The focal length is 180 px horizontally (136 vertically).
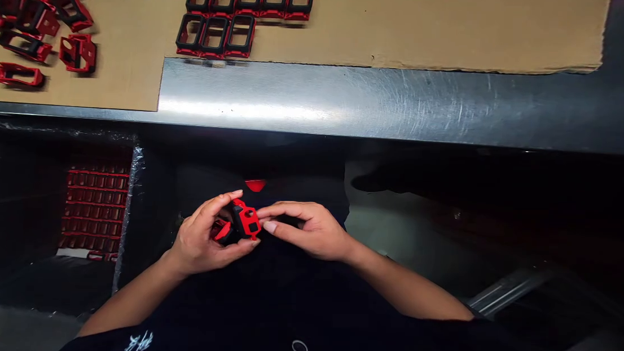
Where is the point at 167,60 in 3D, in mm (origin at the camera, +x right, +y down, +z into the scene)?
(-184, -209, 176)

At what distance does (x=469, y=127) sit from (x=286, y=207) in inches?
10.93

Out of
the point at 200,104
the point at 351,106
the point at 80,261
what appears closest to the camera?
the point at 200,104

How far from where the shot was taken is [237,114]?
219 mm

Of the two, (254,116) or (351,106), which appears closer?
(254,116)

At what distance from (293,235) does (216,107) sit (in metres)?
0.232

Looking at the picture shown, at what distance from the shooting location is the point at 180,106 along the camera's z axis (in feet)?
0.625

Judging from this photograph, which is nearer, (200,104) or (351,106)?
(200,104)

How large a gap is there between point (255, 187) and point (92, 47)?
0.486 m

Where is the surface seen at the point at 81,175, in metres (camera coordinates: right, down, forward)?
(-0.697, 0.009, 0.340)

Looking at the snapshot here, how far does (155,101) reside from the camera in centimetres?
17.6

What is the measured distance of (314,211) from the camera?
23.3 cm

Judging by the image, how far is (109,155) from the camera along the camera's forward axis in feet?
1.163

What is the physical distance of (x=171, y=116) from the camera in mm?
188

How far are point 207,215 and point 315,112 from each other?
222 millimetres

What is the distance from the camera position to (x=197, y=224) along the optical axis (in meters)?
0.174

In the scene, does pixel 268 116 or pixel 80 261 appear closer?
pixel 268 116

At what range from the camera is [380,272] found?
0.269 m

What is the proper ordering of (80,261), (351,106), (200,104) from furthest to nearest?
(80,261) > (351,106) > (200,104)

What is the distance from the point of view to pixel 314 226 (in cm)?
22.7

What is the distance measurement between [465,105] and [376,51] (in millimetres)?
150

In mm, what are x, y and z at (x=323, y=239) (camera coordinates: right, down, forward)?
(9, 89, 217)

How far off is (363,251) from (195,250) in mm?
197
